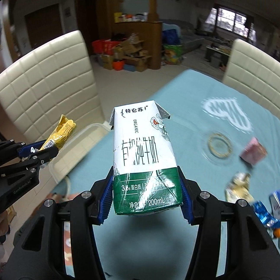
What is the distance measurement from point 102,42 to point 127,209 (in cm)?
257.5

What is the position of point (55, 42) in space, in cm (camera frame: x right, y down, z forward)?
(-31.0, -34.9, 30.9)

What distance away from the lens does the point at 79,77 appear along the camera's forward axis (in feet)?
1.486

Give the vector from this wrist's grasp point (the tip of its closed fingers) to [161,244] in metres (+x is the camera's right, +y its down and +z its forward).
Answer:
(0.024, 0.122, 0.022)

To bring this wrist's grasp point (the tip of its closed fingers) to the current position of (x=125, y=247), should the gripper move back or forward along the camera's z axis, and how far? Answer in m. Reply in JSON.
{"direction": "forward", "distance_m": 0.020}

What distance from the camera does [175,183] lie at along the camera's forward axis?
0.285 feet

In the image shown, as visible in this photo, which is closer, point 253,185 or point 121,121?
point 121,121

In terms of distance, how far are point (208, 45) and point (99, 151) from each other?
15.592ft

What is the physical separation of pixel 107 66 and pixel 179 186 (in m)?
2.527

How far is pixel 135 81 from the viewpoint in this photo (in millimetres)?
1827

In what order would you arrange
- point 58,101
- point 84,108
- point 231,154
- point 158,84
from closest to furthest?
point 231,154 < point 58,101 < point 84,108 < point 158,84

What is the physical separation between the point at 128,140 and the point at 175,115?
0.744ft

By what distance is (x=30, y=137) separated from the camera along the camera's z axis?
398 mm

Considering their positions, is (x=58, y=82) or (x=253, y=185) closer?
(x=253, y=185)

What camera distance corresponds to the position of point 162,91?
1.193ft

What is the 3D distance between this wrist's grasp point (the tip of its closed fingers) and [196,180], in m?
0.128

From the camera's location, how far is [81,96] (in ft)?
1.689

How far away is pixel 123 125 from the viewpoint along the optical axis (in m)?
0.113

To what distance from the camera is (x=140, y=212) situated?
0.080 m

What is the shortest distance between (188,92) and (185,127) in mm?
148

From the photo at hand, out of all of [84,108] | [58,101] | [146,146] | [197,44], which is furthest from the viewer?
[197,44]

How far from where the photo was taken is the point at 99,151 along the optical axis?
10.00 inches

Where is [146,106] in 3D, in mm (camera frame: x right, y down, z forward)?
(6, -32, 122)

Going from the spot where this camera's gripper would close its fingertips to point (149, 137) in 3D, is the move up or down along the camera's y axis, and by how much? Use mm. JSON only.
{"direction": "up", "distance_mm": 36}

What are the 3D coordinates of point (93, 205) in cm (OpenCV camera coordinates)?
(-2.8, 4.0, 7.1)

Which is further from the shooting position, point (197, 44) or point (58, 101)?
point (197, 44)

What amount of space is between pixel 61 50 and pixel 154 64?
1.972m
